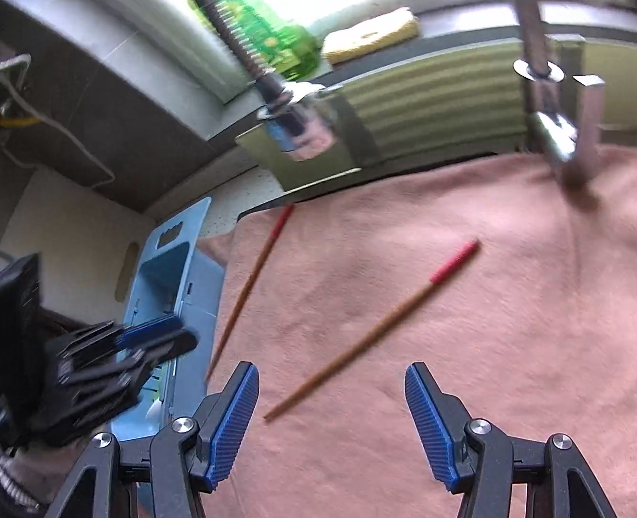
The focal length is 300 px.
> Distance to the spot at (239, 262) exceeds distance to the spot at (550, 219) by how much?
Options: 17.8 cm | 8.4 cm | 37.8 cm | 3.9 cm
17.8 cm
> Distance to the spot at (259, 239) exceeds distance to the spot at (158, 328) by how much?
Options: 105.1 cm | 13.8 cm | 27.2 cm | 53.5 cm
13.8 cm
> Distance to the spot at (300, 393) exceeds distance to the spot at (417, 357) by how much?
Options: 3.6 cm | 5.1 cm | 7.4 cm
3.6 cm
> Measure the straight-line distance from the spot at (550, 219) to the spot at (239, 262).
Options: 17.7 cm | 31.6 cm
31.6 cm
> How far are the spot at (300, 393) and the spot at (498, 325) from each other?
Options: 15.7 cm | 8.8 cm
15.7 cm
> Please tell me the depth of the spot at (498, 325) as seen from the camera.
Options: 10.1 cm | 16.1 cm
16.1 cm
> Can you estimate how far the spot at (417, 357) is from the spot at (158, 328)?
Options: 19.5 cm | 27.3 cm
19.5 cm
